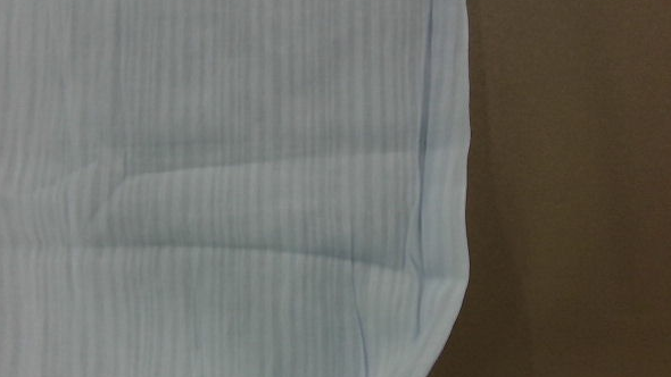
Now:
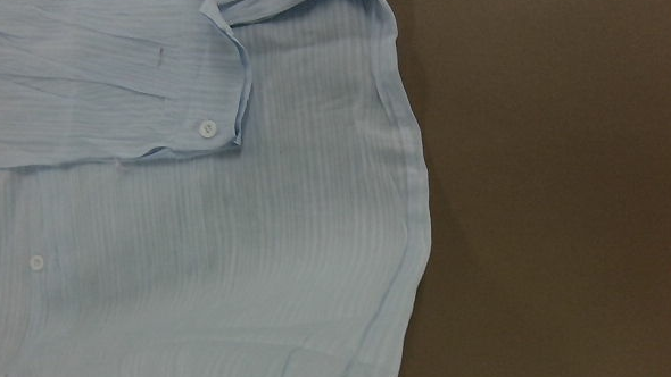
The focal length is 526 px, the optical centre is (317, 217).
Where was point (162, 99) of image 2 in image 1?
out of view
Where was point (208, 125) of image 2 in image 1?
out of view
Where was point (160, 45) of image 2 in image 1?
out of view
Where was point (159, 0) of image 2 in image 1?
out of view
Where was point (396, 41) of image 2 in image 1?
out of view
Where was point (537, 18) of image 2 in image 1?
out of view
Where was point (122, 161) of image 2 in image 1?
out of view
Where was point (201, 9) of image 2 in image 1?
out of view
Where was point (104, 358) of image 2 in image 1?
out of view
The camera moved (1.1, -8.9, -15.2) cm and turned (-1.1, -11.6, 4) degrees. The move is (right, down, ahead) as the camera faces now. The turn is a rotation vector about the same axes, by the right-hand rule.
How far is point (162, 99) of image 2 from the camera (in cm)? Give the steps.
Same point in image 1: out of view, so can't triangulate
Depth by eye ~ 38.1 cm
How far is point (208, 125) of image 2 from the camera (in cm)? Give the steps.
Same point in image 1: out of view, so can't triangulate
Depth by eye ~ 37.0 cm
